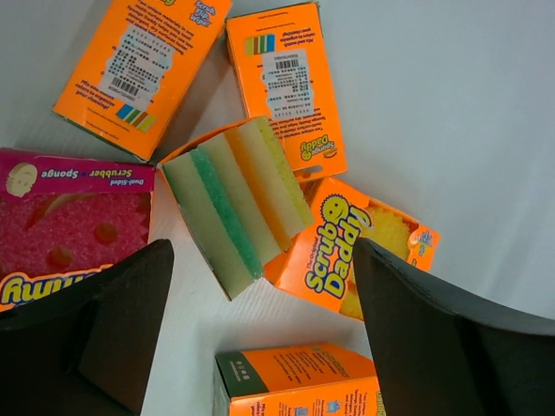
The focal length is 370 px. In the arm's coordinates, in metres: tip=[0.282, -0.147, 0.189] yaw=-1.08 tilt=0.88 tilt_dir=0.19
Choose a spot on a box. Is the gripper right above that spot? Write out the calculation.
Box: pixel (316, 384)
Going straight down, the gripper lands at: (243, 239)
Gap right in the picture ≈ 0.079 m
Gap up in the picture ≈ -0.130 m
Picture right, in the arm's axes = (cos(yaw), sin(yaw)) = (cos(-1.08), sin(-1.08)) = (0.471, -0.882)
Picture up, in the arm's axes = (-sin(yaw), cos(yaw)) = (0.882, 0.471)
Move = gap right * picture right + gap up * picture up = 0.079 * (0.471, -0.882) + (-0.130) * (0.882, 0.471) = (-0.077, -0.131) m
Goal = tip + move = (0.282, -0.147) + (-0.077, -0.131) = (0.205, -0.278) m
Length of the move = sqrt((-0.077)^2 + (-0.131)^2) = 0.152 m
Lined up (within 0.02 m)? 0.152 >= 0.02, so no
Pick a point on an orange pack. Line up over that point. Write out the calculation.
Orange pack: pixel (157, 32)
Going straight down, the gripper lands at: (243, 239)
Gap right in the picture ≈ -0.034 m
Gap up in the picture ≈ 0.130 m
Picture right, in the arm's axes = (cos(yaw), sin(yaw)) = (cos(-1.08), sin(-1.08)) = (0.471, -0.882)
Picture up, in the arm's axes = (-sin(yaw), cos(yaw)) = (0.882, 0.471)
Move = gap right * picture right + gap up * picture up = -0.034 * (0.471, -0.882) + 0.130 * (0.882, 0.471) = (0.099, 0.091) m
Goal = tip + move = (0.282, -0.147) + (0.099, 0.091) = (0.381, -0.056) m
Length of the move = sqrt(0.099^2 + 0.091^2) = 0.134 m
Lined up before moving (within 0.02 m)? 0.134 >= 0.02, so no
